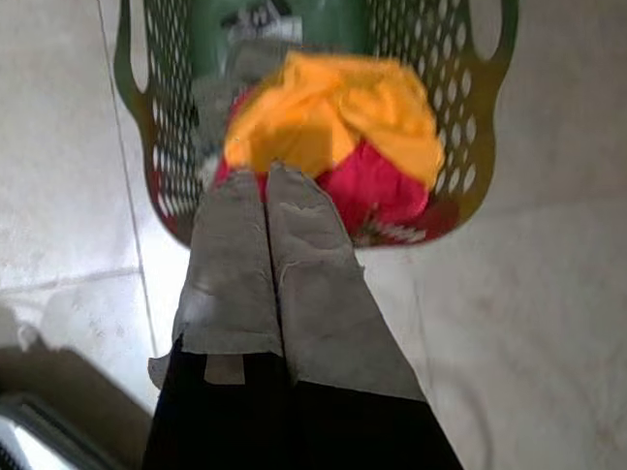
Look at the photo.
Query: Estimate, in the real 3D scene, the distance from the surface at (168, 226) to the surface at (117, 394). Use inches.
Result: roughly 15.6 in
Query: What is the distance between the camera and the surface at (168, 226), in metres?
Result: roughly 0.466 m
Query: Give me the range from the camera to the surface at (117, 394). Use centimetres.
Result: roughly 77.4 cm
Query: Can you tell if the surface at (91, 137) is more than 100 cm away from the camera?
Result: no
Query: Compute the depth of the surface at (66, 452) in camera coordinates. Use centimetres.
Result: roughly 53.5 cm
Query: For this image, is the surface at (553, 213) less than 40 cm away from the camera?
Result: no
